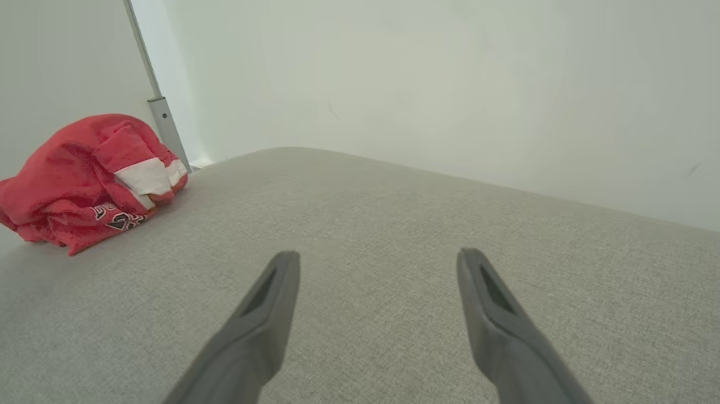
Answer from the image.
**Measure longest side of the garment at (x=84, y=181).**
17.1 cm

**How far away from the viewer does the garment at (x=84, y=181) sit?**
38.0 cm

